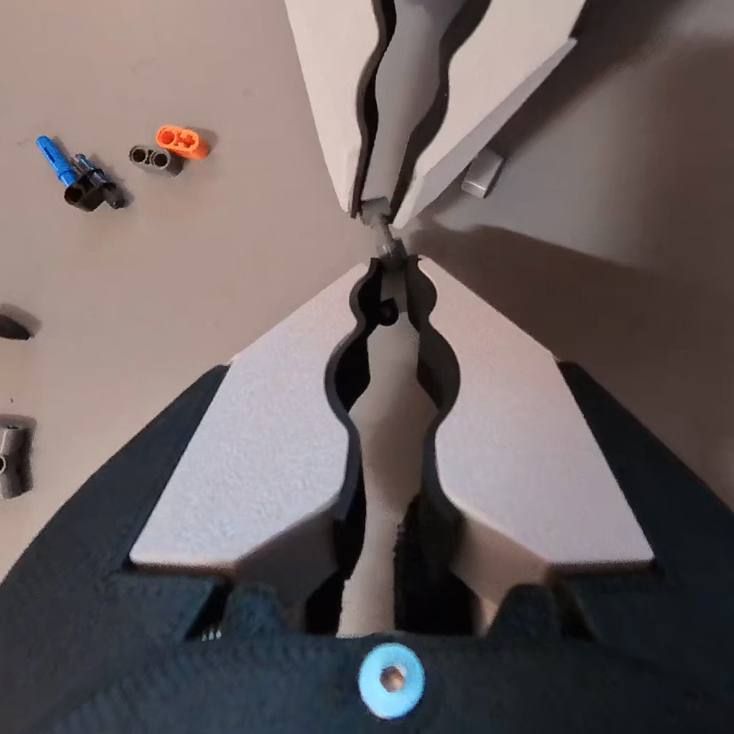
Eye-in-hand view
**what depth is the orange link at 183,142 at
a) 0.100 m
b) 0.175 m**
b

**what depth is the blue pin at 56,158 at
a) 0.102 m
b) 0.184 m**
b

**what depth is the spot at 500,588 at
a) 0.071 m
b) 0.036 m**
a

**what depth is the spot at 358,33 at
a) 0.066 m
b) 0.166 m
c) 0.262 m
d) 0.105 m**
d

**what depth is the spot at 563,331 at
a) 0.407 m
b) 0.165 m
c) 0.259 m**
b

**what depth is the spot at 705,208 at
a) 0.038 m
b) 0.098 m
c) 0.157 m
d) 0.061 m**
c

